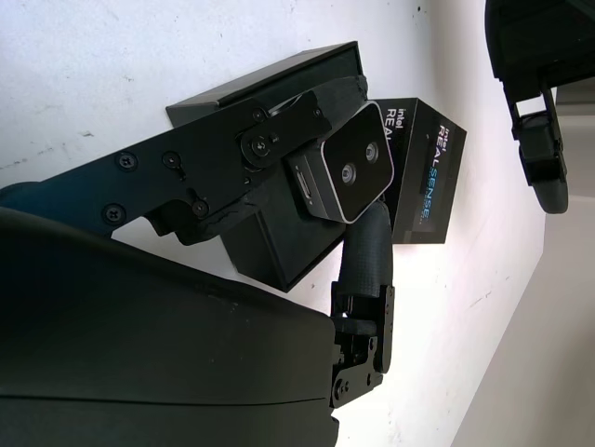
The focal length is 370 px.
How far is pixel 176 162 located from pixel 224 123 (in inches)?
0.61

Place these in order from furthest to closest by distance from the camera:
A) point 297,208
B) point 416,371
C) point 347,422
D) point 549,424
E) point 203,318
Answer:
point 549,424 → point 416,371 → point 347,422 → point 297,208 → point 203,318

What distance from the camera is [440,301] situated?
0.397m

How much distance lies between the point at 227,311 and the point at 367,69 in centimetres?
22.4

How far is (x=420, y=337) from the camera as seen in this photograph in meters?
0.374

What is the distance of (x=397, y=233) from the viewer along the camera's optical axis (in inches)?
9.39

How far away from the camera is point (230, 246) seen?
0.176m

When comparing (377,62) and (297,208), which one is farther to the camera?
(377,62)

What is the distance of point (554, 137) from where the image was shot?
0.875 feet

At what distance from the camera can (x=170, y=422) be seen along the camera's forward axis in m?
0.061

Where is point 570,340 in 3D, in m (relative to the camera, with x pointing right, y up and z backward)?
(0.541, -0.237, -0.739)

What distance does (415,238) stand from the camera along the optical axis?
26.2 cm

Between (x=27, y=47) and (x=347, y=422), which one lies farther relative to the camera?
(x=347, y=422)

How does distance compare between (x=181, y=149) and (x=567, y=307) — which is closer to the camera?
(x=181, y=149)

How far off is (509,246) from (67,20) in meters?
0.610

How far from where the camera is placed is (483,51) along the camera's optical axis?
0.391 m

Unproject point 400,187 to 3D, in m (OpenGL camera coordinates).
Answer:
(0.060, 0.023, -0.232)

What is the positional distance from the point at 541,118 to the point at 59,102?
0.301 m

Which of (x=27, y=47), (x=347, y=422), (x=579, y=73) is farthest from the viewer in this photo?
(x=347, y=422)

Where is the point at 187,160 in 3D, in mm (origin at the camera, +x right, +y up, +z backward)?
(-25, 13, -77)

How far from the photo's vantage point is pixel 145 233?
15.2 centimetres

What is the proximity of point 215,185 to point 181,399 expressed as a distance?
4.3 cm
